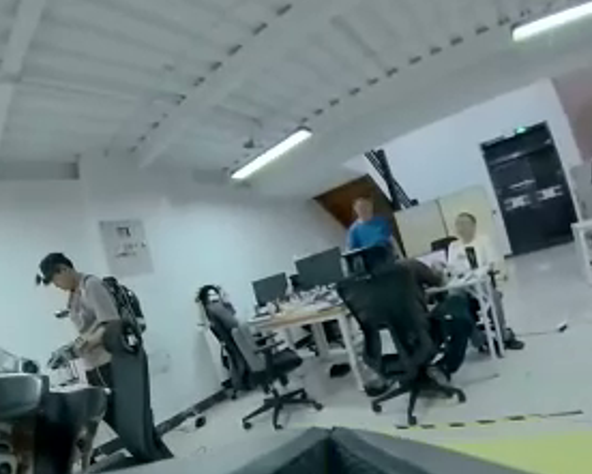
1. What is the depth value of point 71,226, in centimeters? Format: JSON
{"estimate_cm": 293.7}
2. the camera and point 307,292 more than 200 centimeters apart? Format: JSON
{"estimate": true}
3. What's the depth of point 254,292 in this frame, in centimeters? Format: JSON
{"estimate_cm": 426.3}
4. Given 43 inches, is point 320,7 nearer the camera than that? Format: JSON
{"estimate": false}
